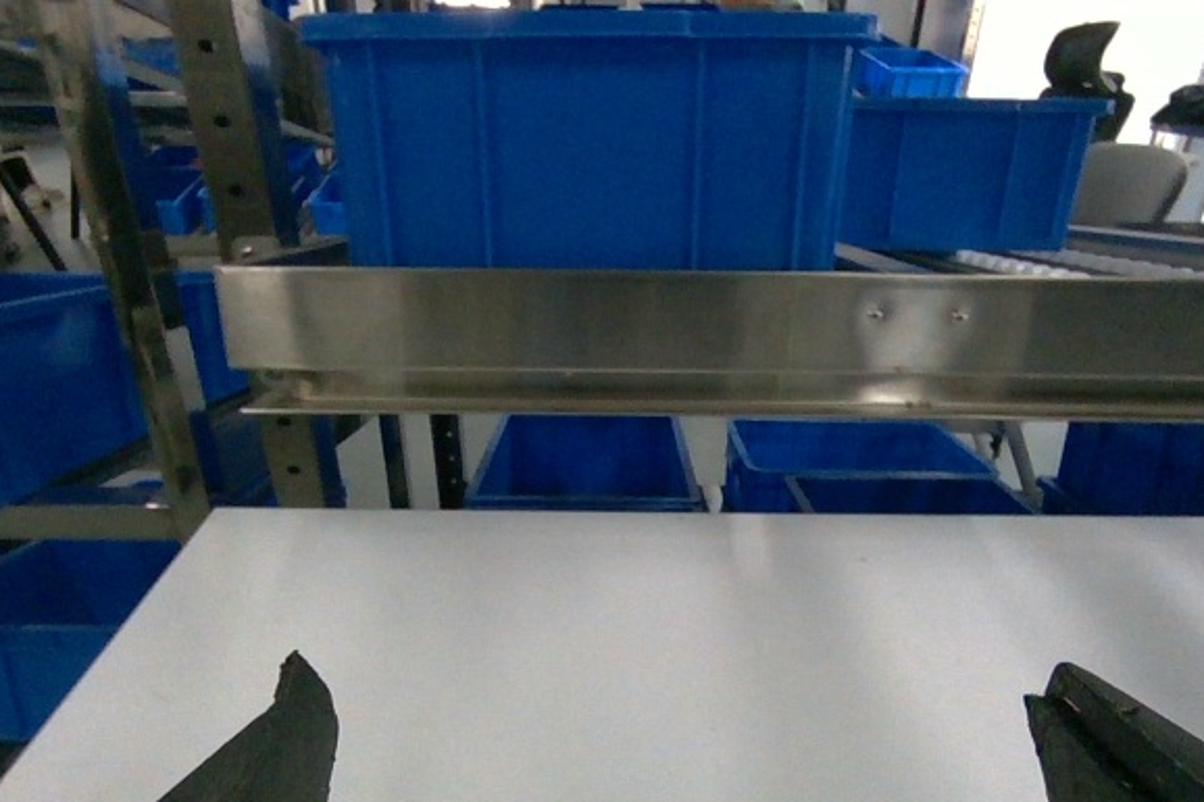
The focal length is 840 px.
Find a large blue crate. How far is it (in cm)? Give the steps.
Pixel: (546, 136)
Edges: (337, 136), (845, 141)
Span in pixels = sqrt((845 - 337)^2 + (141 - 136)^2) = 508 px
True span ≈ 32.4 cm
Depth = focal length * true span / span in pixels = 840 * 32.4 / 508 = 53.6 cm
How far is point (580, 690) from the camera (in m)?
0.472
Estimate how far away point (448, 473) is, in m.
1.458
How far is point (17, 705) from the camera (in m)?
1.042
